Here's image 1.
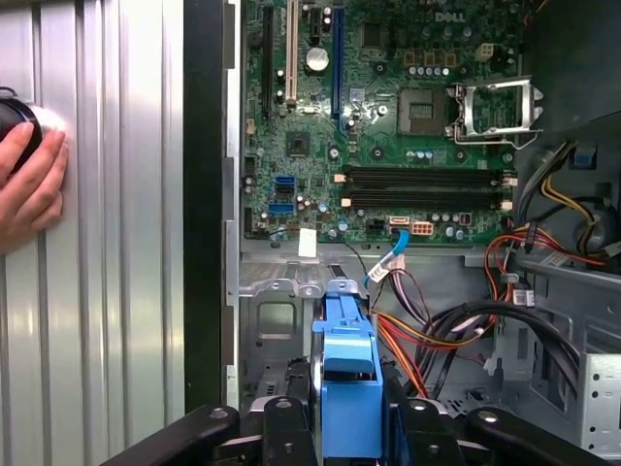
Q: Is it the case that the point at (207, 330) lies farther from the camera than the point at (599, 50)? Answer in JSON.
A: {"result": false}
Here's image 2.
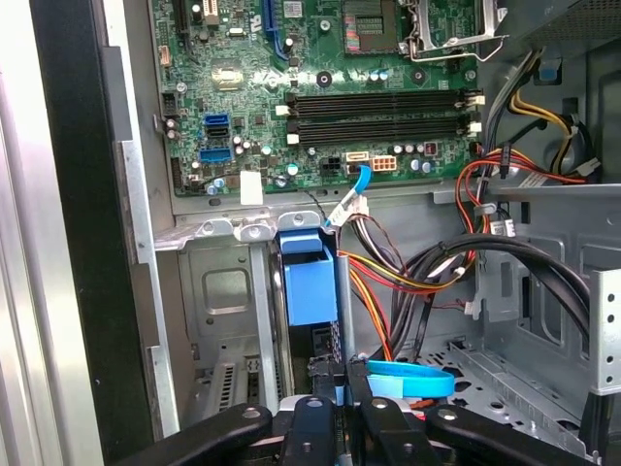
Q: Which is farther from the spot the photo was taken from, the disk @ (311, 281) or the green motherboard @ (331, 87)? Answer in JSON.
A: {"result": "green motherboard"}
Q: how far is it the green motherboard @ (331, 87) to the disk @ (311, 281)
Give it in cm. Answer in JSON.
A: {"result_cm": 19.0}
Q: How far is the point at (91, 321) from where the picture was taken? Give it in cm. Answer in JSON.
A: {"result_cm": 13.7}
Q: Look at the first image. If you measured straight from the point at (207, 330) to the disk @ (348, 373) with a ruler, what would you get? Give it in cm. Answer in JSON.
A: {"result_cm": 8.8}
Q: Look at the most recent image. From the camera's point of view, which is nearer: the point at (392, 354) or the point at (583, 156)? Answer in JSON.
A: {"result": "point at (392, 354)"}
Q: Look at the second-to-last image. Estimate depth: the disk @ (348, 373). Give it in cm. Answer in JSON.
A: {"result_cm": 13.7}
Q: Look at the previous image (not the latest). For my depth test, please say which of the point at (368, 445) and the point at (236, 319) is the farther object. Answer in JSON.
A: {"result": "point at (236, 319)"}
